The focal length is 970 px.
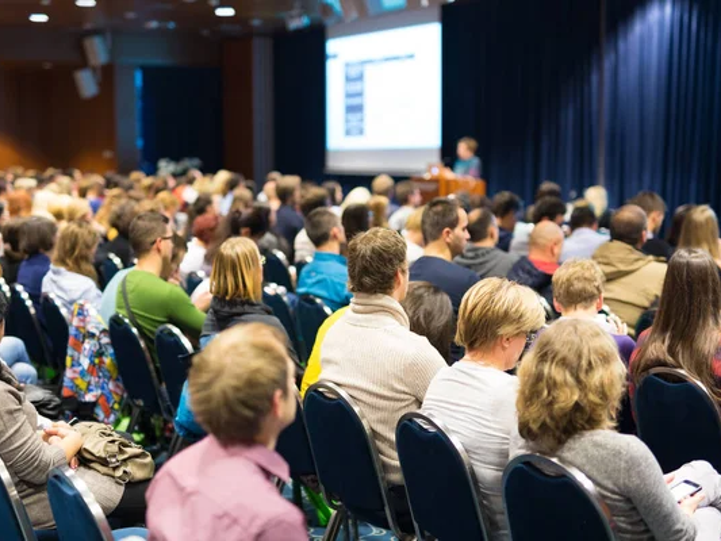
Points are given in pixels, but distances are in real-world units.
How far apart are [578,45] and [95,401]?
374 inches

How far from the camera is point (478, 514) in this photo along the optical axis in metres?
2.69

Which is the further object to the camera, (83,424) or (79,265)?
(79,265)

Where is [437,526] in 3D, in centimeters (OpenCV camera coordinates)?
(22, 75, 283)

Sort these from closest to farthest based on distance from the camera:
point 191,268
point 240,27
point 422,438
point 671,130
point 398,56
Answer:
point 422,438 → point 191,268 → point 671,130 → point 398,56 → point 240,27

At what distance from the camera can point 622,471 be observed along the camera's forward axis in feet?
7.58

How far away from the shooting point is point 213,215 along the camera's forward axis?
7.31 metres

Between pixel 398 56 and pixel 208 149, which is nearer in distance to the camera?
pixel 398 56

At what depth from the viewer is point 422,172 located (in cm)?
1492

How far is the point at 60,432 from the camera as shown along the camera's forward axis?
10.1 ft

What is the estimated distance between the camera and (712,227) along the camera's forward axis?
6.18m

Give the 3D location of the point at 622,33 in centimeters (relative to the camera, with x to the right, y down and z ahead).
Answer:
(322, -292, 1193)

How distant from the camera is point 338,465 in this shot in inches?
127

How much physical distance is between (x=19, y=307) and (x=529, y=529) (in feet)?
13.8

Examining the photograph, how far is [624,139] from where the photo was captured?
12.1 meters

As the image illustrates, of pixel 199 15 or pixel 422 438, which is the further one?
pixel 199 15

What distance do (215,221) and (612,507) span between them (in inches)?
211

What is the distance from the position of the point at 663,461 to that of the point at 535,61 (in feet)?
35.0

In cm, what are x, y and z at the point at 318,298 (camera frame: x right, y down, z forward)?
(-24, 16, 543)

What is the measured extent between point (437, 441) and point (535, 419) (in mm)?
361

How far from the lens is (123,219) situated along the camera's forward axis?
755cm

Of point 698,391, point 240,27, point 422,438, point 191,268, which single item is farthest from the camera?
point 240,27

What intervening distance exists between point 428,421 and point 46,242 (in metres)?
4.19
